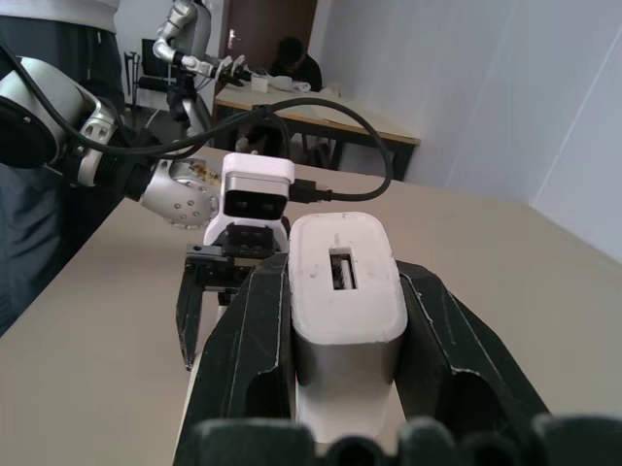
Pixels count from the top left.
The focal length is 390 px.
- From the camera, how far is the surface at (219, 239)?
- ~275mm
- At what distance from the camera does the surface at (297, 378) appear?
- ~78mm
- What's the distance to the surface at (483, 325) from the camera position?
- ~66mm
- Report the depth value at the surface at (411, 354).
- ~71mm
